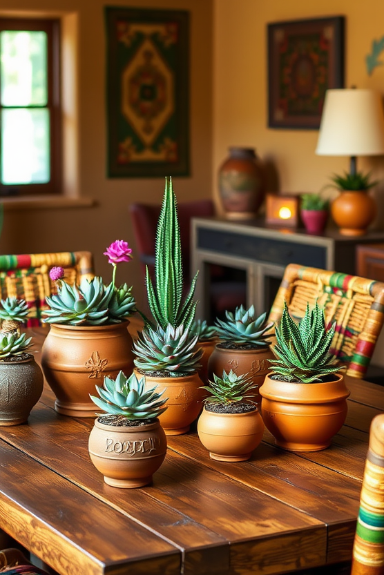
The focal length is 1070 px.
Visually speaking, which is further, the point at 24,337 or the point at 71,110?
the point at 71,110

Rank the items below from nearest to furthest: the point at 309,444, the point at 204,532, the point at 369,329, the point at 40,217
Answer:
the point at 204,532, the point at 309,444, the point at 369,329, the point at 40,217

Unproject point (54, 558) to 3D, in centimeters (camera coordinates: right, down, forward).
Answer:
(-20, 39, 157)

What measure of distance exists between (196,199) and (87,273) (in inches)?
139

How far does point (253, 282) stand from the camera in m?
5.47

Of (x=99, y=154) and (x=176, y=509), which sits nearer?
(x=176, y=509)

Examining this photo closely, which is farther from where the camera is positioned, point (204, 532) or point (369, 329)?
point (369, 329)

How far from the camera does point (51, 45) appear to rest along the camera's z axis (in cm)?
641

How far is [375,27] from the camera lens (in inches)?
210

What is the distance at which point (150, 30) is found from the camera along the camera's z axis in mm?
6514

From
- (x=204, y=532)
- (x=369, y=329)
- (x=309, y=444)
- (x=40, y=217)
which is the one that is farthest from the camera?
(x=40, y=217)

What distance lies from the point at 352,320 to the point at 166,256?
87 cm

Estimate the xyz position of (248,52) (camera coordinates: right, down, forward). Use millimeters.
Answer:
(343, -1416, 6386)

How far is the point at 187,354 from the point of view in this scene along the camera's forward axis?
2011 millimetres

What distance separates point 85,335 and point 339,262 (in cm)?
287

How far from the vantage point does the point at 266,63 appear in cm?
617

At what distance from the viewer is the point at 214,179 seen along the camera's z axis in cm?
686

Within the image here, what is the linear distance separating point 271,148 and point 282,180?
220 millimetres

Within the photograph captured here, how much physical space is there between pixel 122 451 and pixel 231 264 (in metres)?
3.97

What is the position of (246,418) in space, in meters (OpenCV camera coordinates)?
(0.09, 0.23, 1.86)

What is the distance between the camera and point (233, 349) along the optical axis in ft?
7.02

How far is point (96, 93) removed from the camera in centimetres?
635

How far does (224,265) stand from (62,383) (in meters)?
3.71
